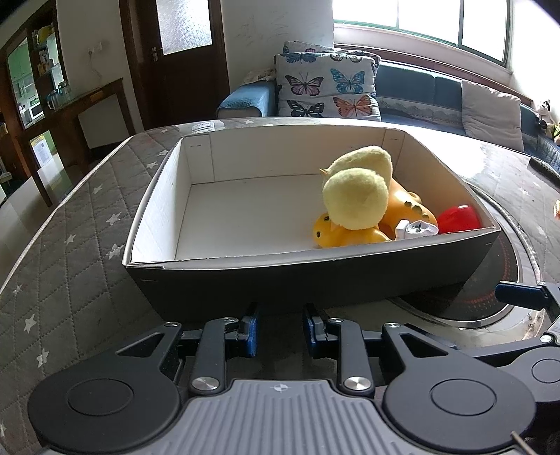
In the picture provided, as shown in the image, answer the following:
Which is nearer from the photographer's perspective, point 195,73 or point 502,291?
point 502,291

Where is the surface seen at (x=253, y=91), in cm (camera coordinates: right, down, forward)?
(-14.6, -79.3, 116.1)

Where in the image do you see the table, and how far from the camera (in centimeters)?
(70, 266), 23.5 centimeters

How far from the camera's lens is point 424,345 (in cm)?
7.7

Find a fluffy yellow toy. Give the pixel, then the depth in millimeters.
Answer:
(357, 196), 164 millimeters

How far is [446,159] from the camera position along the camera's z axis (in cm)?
37.0

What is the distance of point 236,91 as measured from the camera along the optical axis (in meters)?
1.197

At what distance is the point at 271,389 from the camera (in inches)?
2.38

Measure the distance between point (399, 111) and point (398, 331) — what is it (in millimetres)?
1848

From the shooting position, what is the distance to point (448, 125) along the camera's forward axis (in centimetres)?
143.8

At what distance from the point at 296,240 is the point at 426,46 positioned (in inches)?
103.29

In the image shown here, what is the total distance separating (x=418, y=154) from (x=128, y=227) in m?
0.355

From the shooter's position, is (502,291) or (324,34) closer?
(502,291)

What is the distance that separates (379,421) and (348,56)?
166.2 centimetres

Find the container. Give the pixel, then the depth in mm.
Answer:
(315, 280), 155 mm

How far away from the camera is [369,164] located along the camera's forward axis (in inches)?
7.18

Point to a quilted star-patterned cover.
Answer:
[53,314]

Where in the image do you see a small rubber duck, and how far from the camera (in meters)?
(332, 234), 0.201 meters

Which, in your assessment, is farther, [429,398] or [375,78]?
[375,78]

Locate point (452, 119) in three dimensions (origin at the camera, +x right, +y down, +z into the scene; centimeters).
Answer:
(123.1, -91.8, 141.6)

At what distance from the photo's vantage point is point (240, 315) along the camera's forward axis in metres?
0.178

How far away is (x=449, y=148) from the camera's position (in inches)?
15.95
